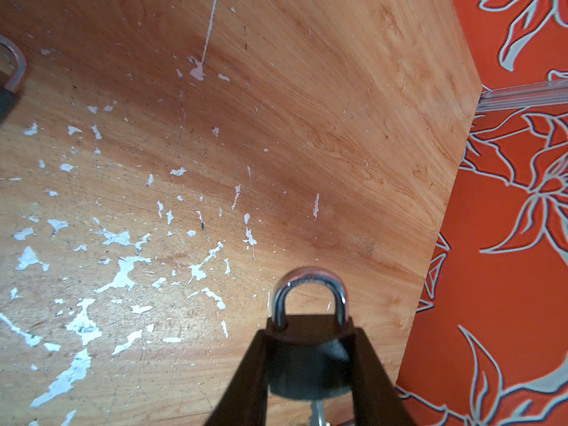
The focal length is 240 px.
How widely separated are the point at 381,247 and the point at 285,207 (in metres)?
0.210

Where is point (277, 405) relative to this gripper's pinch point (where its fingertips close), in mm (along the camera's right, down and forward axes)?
(-15, 180, 218)

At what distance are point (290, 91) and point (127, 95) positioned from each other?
0.462 ft

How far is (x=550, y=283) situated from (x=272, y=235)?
54.4cm

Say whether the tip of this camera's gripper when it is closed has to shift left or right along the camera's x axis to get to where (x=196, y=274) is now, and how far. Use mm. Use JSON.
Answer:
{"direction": "left", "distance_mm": 86}

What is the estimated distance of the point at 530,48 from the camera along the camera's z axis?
16.44 inches

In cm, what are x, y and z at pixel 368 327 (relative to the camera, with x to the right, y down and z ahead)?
(14.7, 18.2, 40.4)

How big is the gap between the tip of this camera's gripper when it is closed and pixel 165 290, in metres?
0.162

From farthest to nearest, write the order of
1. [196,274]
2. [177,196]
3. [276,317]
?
1. [196,274]
2. [177,196]
3. [276,317]

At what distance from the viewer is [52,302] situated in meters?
0.178

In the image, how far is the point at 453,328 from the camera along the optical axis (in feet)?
1.670

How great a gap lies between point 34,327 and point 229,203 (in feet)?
0.483

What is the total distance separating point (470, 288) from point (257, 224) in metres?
0.533

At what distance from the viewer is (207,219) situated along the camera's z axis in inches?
8.79

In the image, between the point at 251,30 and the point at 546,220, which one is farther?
the point at 546,220

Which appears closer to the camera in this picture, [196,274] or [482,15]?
[196,274]

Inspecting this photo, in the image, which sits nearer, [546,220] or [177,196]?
[177,196]

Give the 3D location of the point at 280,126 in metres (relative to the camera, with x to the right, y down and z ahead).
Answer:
(-0.002, -0.084, 0.246)

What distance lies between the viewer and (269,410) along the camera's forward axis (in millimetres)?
308

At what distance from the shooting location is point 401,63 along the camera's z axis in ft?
1.101

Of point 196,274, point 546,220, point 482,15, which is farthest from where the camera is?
point 546,220

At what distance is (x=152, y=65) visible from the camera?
18.1 cm

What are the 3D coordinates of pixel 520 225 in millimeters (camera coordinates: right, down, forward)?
(504, 26, 461)

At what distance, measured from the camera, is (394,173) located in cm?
37.2

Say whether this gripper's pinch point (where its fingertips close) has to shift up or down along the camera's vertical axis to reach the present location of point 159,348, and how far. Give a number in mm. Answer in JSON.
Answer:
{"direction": "down", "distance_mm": 61}

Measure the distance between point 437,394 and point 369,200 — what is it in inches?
18.40

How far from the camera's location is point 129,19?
0.170 m
